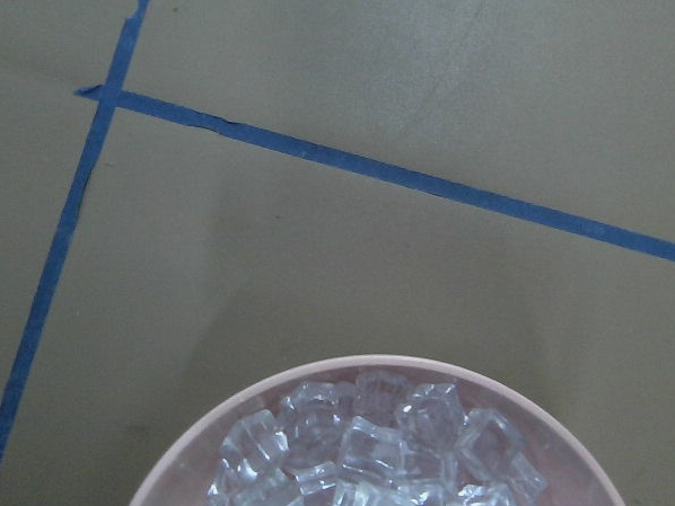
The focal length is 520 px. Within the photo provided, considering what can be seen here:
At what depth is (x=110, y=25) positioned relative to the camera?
0.975 feet

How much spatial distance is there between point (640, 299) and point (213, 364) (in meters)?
0.242

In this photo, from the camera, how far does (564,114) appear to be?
29.7cm

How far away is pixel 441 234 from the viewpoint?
0.293 m

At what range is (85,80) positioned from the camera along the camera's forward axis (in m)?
0.295

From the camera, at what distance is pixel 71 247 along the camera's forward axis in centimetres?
29.1

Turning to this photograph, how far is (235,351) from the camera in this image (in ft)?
0.946

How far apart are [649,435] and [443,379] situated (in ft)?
0.488

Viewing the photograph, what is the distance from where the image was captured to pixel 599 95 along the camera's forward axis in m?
0.298

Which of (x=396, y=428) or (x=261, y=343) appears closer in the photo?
(x=396, y=428)

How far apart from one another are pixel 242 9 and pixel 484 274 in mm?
205

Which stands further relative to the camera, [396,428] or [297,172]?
[297,172]

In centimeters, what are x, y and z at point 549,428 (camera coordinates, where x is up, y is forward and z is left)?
(-6.6, 19.4, -7.9)

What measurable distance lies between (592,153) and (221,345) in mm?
236

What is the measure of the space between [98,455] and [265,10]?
0.265 m

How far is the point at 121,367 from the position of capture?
0.288 metres

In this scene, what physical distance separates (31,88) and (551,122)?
0.970ft

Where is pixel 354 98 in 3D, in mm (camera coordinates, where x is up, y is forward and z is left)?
(88, 296, -10)

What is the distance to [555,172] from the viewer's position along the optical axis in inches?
11.63

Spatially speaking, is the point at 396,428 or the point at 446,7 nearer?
the point at 396,428

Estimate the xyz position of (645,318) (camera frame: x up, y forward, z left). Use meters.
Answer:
(-0.037, 0.292, -0.174)
